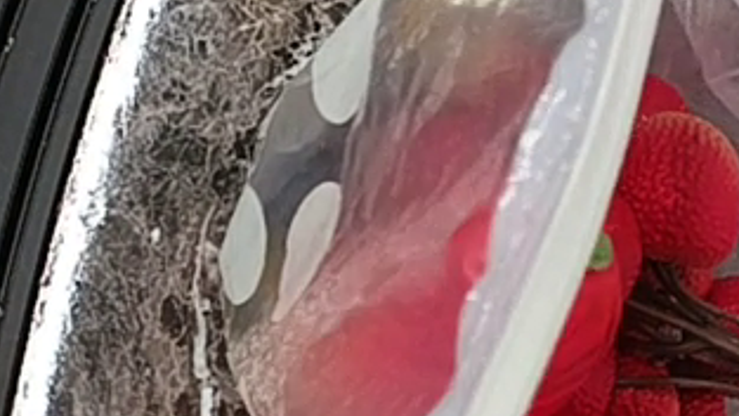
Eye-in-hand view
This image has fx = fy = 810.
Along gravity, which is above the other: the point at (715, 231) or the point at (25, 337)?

the point at (715, 231)

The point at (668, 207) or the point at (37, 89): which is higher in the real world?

the point at (668, 207)

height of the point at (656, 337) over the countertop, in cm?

around 13 cm

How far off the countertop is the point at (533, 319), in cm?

around 24 cm

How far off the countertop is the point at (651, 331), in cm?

around 13 cm

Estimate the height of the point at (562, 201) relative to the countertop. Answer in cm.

around 24 cm

